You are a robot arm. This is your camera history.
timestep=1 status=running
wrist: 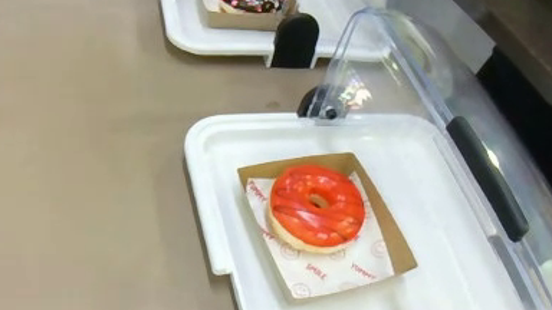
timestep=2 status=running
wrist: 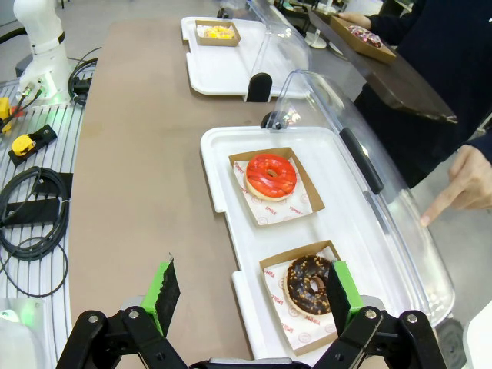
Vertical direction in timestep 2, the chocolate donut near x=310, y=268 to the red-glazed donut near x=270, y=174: up.
